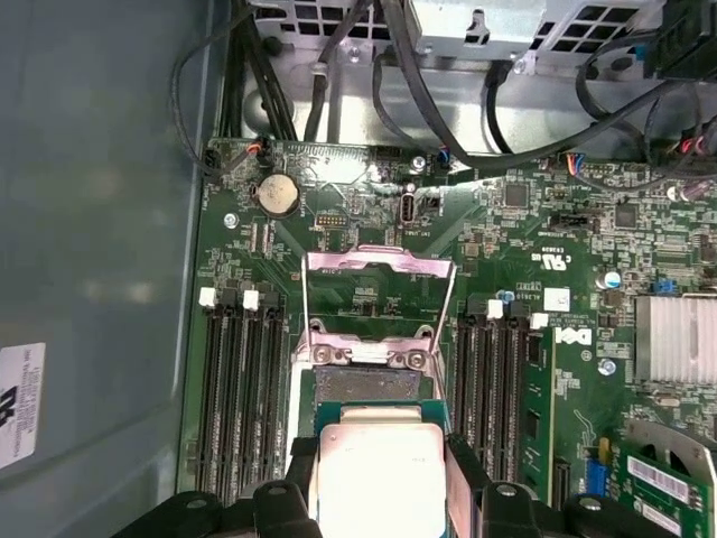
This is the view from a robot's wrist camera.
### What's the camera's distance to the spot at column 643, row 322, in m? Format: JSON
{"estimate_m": 0.219}

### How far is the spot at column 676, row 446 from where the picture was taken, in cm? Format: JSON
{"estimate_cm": 17.0}

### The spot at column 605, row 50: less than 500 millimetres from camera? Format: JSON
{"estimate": true}

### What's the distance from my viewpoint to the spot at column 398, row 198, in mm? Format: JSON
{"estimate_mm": 230}

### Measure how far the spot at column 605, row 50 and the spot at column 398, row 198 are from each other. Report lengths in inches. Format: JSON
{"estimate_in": 5.2}

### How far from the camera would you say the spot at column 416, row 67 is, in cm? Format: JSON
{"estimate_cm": 16.9}

